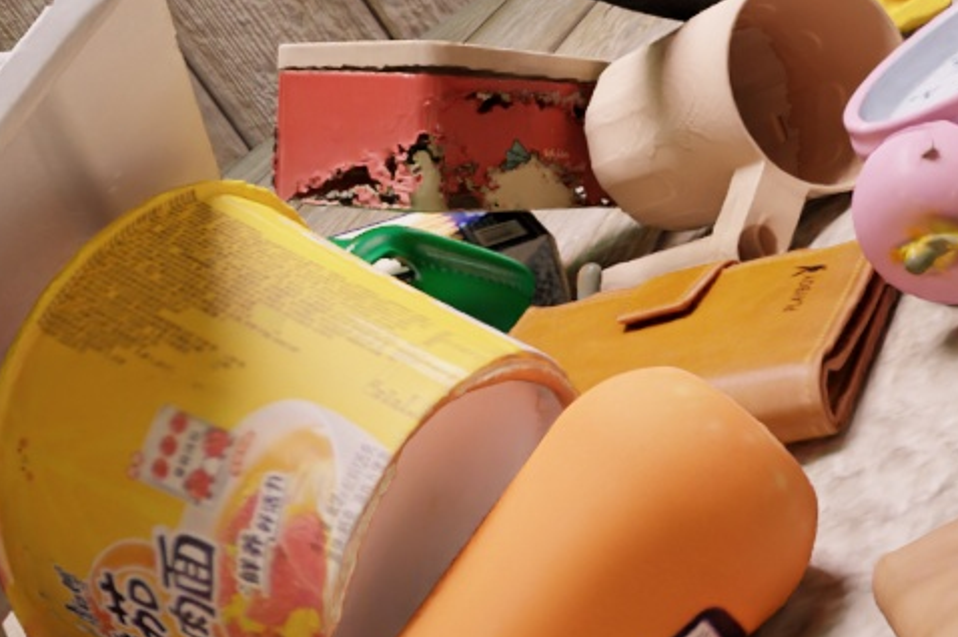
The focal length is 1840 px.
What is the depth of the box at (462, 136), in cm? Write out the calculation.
Edge pixels: (276, 124), (585, 124)
True size ≈ 12.8 cm
Size in the image = 585 − 276 = 309 px
Distance from the camera = focal length × true size ÷ size in the image = 1840 × 12.8 ÷ 309 = 76.2 cm
